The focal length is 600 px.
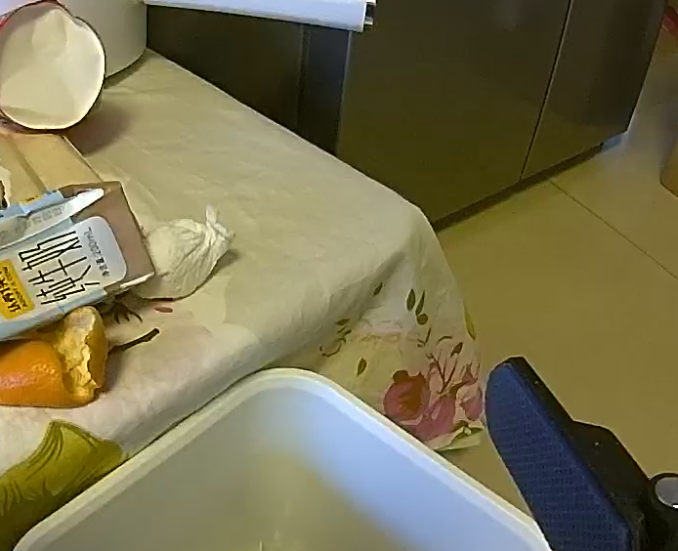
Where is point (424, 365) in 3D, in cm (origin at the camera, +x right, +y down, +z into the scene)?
(6.6, 6.9, 45.3)

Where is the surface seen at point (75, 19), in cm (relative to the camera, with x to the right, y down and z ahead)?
(-18.0, -17.7, 36.2)

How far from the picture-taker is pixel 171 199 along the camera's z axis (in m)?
0.381

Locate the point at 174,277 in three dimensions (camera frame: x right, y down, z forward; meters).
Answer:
(-0.084, 0.002, 0.302)

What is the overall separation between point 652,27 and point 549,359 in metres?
0.715

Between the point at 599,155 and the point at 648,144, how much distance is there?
0.661 feet

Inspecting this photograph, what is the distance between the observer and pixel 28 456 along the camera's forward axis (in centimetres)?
23.2

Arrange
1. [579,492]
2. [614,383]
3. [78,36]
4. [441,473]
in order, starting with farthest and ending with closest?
[614,383] → [78,36] → [441,473] → [579,492]

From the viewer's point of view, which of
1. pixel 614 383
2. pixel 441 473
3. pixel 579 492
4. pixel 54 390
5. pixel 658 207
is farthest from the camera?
pixel 658 207

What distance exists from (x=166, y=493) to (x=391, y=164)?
469 millimetres

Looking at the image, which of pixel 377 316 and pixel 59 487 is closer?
pixel 59 487

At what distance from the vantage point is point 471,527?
0.319m

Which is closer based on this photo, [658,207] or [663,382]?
[663,382]

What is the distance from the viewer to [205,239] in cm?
31.6

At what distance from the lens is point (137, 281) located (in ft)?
0.910

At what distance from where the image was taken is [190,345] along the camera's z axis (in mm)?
296

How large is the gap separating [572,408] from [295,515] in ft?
1.300

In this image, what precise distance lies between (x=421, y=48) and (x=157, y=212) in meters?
0.363

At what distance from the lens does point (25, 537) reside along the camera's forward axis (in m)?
0.245

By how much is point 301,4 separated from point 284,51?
0.518ft

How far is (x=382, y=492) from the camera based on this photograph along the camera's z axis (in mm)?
356

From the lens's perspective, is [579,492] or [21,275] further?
[21,275]

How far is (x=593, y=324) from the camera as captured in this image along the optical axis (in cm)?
78.6
